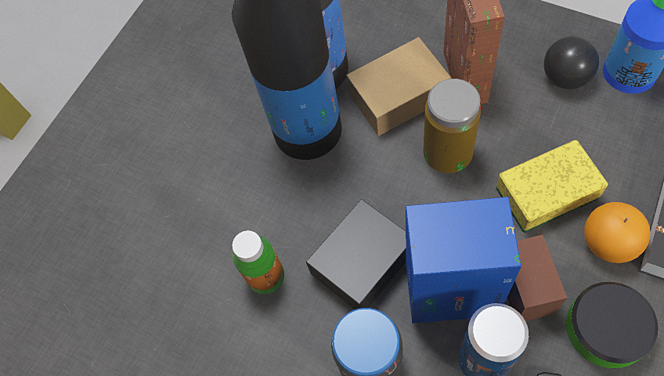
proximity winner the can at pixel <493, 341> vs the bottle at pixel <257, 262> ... can
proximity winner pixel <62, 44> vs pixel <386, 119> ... pixel <386, 119>
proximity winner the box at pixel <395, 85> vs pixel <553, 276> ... pixel <553, 276>
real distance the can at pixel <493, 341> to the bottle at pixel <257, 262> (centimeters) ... 25.2
